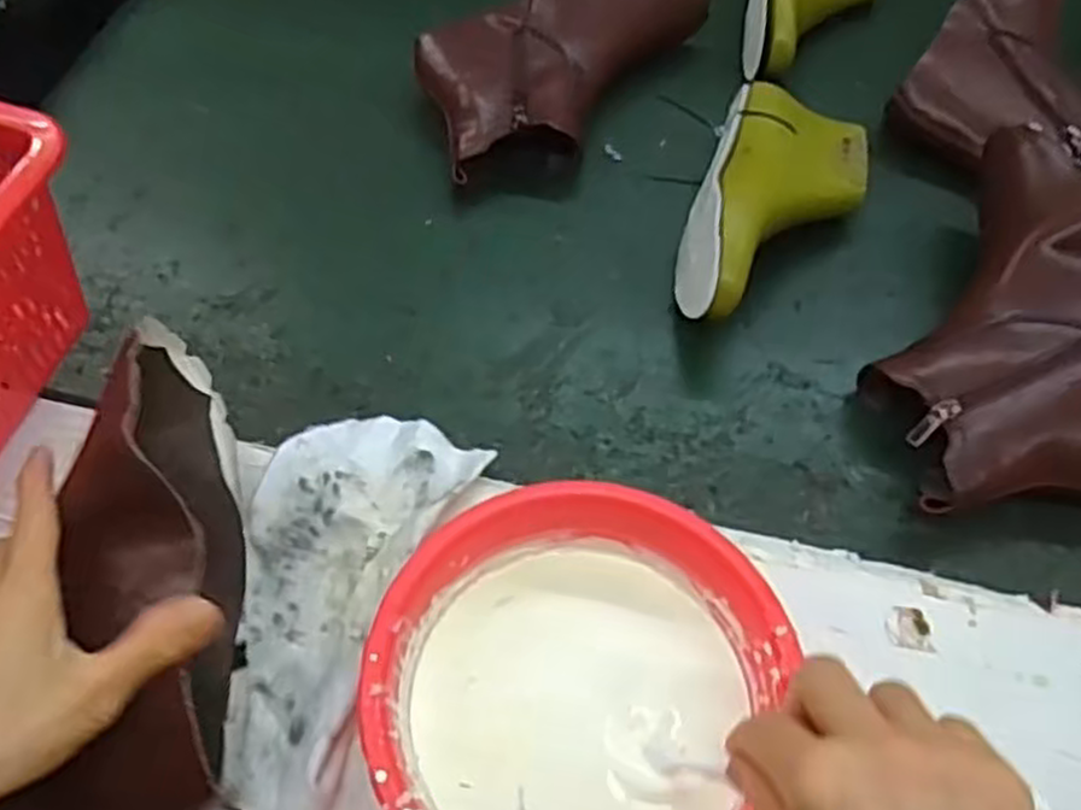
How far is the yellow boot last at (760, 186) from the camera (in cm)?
65.2
